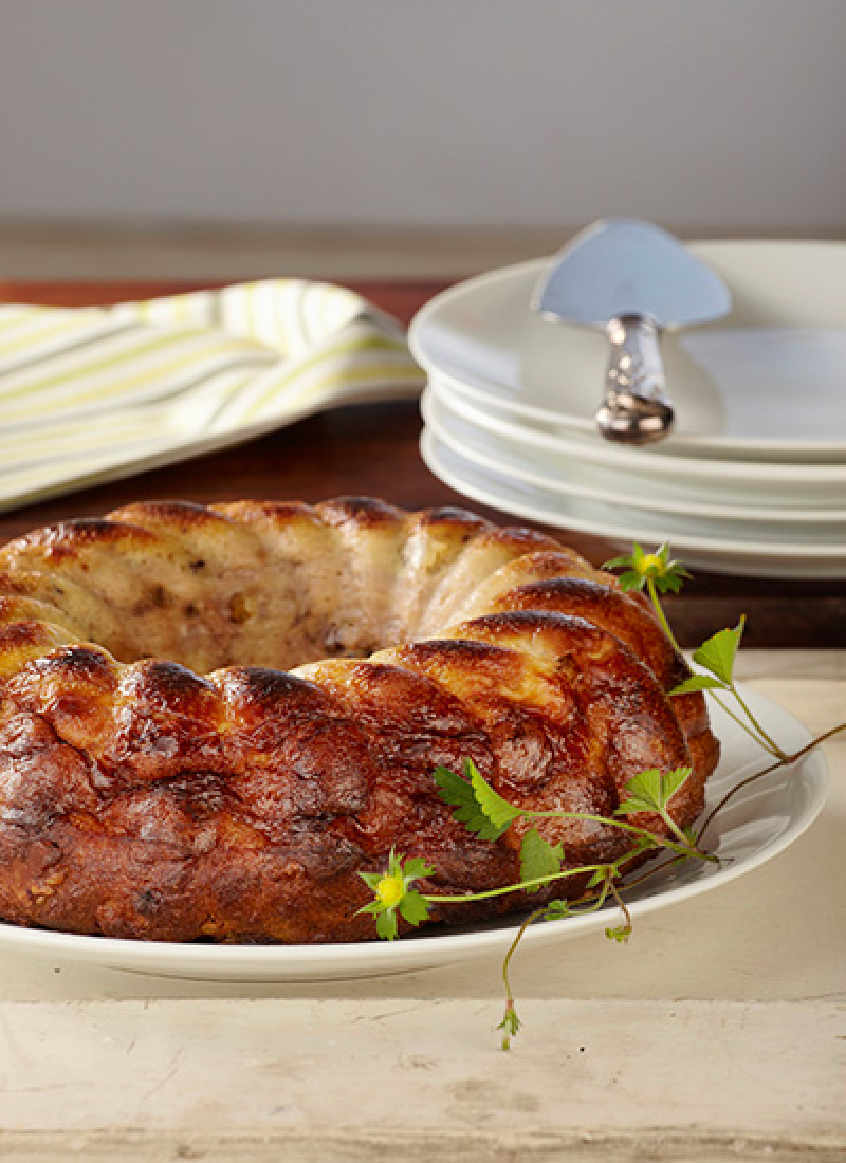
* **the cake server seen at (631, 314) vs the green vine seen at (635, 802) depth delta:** 16.4 inches
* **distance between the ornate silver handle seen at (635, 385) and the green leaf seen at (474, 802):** 13.0 inches
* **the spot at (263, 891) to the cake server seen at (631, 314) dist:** 18.9 inches
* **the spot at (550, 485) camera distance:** 35.2 inches
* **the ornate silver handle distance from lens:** 35.3 inches
